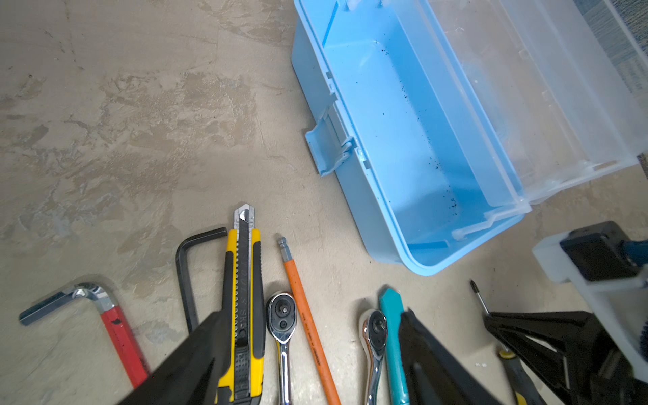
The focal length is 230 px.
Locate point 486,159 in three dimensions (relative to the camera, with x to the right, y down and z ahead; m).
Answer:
(0.146, -0.028, 0.188)

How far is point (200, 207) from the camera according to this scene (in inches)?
8.38

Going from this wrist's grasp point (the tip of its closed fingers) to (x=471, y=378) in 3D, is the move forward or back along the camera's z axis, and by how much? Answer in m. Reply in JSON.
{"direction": "back", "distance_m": 0.034}

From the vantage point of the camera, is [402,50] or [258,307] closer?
[258,307]

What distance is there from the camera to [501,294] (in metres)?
0.272

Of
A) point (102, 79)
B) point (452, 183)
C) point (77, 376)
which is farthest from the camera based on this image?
point (452, 183)

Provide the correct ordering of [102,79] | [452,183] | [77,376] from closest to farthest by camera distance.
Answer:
[77,376] → [102,79] → [452,183]

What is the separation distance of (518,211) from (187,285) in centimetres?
27.9

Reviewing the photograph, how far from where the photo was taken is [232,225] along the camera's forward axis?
0.216m

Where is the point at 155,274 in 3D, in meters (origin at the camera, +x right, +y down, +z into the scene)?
(-0.132, 0.063, 0.192)

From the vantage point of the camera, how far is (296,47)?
0.242 m

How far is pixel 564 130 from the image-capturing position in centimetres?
20.7

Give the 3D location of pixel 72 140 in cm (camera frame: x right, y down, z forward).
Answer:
(-21.2, -4.6, 20.0)

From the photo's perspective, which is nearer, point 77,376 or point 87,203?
point 77,376

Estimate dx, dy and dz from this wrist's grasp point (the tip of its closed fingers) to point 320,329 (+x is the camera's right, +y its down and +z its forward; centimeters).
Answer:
(0.9, 6.7, 11.9)

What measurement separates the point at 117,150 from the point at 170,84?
0.080m

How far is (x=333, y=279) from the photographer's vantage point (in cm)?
22.7

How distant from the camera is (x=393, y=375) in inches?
8.21

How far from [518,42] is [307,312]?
1.016 ft

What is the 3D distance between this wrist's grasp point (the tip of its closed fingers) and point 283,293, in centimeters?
11.2

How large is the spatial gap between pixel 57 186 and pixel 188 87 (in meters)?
0.139

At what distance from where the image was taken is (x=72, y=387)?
0.164m

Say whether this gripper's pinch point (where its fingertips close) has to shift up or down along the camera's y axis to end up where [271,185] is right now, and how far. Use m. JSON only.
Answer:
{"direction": "up", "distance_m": 0.061}

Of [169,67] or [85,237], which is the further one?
[169,67]

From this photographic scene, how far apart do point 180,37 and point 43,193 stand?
0.189 metres

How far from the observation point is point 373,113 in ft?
0.936

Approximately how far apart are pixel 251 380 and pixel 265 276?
74mm
